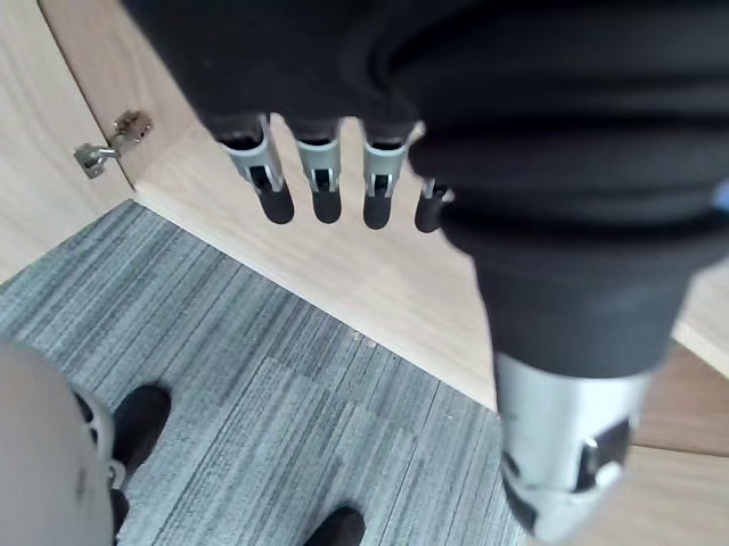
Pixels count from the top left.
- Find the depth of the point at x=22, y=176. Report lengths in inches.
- About 13.1 in
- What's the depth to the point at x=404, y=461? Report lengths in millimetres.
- About 601 mm
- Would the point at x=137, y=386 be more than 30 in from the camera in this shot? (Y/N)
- N
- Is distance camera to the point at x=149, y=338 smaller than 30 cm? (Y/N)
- N
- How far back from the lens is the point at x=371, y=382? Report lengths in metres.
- About 0.614 m
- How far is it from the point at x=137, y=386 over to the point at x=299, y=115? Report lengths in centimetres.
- About 56.2 cm
